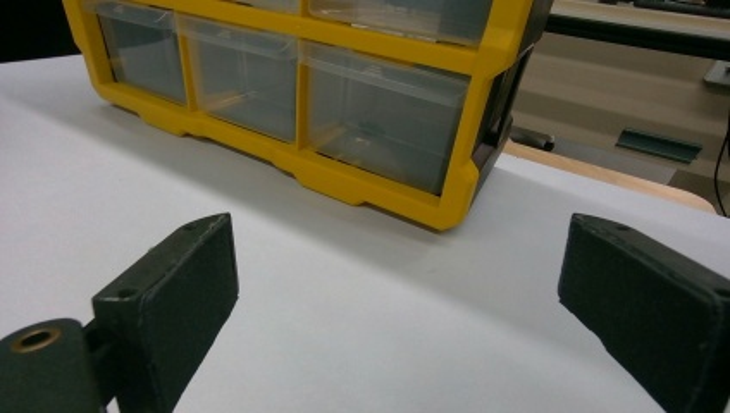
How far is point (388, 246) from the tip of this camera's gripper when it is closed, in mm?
131

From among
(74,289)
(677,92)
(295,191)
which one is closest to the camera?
(74,289)

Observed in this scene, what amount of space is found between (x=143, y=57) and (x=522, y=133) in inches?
49.89

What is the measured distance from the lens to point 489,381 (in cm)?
16.9

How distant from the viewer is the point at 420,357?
0.176 m

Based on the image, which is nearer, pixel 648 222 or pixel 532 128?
pixel 648 222

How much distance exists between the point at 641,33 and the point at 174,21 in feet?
3.078

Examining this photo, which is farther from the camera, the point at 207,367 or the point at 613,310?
the point at 207,367

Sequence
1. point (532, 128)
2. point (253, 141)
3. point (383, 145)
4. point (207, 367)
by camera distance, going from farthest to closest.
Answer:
point (532, 128) > point (253, 141) > point (383, 145) > point (207, 367)

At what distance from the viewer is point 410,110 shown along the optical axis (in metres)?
0.238

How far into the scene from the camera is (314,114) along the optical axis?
0.276m

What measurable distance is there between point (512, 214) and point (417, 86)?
0.135 meters

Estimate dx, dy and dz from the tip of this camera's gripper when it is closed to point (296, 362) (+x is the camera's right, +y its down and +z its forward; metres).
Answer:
(-0.039, 0.064, 0.056)

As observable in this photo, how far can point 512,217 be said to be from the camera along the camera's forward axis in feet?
0.940

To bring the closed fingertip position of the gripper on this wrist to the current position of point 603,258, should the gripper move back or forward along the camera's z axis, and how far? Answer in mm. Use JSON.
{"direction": "back", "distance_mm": 34}

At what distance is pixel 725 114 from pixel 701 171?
0.558ft

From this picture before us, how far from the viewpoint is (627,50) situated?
1036mm

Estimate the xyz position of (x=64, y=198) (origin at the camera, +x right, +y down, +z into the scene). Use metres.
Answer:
(-0.202, -0.005, 0.251)

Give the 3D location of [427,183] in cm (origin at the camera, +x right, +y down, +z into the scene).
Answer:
(4.3, -1.6, 25.4)

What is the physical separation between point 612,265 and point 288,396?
13.2 cm

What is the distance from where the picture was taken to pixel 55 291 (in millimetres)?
187

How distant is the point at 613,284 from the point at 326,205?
8.46 inches

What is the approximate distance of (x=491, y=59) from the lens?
0.189 m

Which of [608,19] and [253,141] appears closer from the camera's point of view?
[253,141]

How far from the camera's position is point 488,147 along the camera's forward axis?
0.853 ft

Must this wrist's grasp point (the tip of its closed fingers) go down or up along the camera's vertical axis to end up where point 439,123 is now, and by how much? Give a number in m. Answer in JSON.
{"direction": "up", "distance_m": 0.058}

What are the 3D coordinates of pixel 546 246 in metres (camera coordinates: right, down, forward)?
(0.126, 0.028, 0.258)
